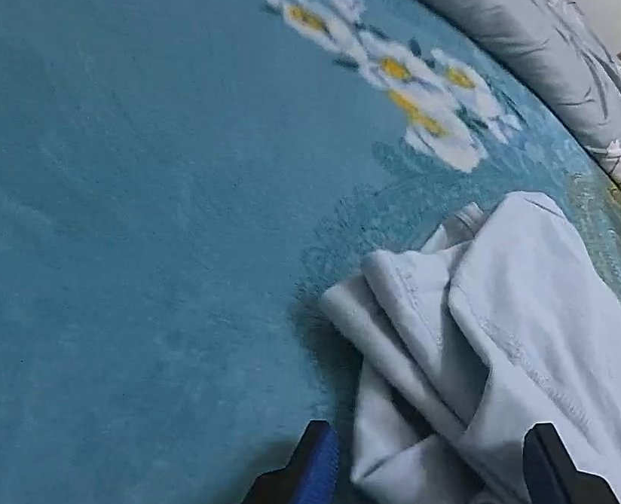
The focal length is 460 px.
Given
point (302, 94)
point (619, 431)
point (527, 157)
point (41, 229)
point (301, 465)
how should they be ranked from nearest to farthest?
point (301, 465)
point (41, 229)
point (619, 431)
point (302, 94)
point (527, 157)

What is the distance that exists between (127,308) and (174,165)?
0.055 m

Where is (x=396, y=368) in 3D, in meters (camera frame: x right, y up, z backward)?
(0.025, -0.035, -0.135)

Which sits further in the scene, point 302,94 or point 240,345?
point 302,94

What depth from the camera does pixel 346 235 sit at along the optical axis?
0.597ft

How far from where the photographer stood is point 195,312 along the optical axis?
0.133 m

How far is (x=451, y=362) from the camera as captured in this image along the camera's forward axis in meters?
0.132

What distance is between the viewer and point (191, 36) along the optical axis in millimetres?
190

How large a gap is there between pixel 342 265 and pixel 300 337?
0.121 ft

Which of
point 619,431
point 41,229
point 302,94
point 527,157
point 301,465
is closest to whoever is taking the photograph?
point 301,465

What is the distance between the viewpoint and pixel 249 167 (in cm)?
17.2

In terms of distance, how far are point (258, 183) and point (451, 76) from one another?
0.218 metres

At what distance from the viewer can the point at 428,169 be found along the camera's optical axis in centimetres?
24.0

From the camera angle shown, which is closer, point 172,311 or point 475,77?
point 172,311

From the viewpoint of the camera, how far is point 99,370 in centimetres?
11.0

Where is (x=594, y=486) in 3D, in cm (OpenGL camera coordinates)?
(5.6, -4.8, -7.2)

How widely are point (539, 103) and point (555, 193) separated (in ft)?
0.468

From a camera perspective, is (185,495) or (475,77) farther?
(475,77)

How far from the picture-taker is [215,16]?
0.205 meters

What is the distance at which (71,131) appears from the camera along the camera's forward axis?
5.39 inches

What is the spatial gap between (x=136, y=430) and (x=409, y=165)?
7.09 inches

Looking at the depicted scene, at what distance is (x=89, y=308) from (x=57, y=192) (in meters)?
0.038

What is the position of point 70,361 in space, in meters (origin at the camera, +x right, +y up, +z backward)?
(-0.064, -0.025, -0.106)
